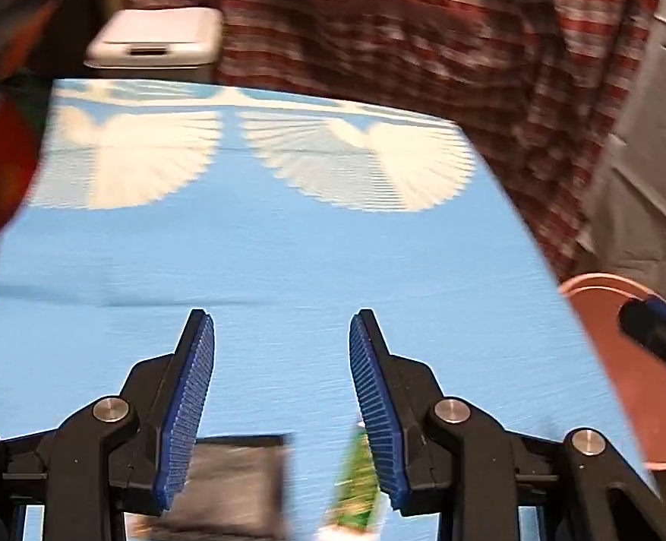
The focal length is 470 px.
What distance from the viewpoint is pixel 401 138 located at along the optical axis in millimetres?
538

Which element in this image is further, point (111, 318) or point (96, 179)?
point (96, 179)

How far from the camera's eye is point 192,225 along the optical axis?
1.257 feet

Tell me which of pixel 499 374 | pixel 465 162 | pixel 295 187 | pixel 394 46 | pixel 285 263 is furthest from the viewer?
pixel 394 46

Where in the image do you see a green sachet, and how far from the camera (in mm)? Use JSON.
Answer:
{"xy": [356, 499], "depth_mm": 248}

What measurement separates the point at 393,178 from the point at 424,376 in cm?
40.9

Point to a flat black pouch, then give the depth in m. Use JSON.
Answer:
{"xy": [226, 499], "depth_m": 0.237}

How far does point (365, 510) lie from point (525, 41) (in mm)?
669

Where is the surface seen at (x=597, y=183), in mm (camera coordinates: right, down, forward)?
(408, -117, 626)

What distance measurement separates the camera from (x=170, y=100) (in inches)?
18.66

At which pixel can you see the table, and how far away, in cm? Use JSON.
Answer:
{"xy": [252, 241], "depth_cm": 38.5}

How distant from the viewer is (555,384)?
32.1 cm

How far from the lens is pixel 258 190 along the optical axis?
434 mm

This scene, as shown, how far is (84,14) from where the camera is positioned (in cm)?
67.8

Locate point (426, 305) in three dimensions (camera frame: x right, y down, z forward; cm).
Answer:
(7.4, 2.9, 36.6)

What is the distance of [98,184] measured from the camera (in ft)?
1.291

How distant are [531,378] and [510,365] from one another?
0.063 feet

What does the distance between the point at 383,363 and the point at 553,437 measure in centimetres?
26.0

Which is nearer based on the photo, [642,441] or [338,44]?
[642,441]

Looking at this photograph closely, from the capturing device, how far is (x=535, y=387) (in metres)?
0.317
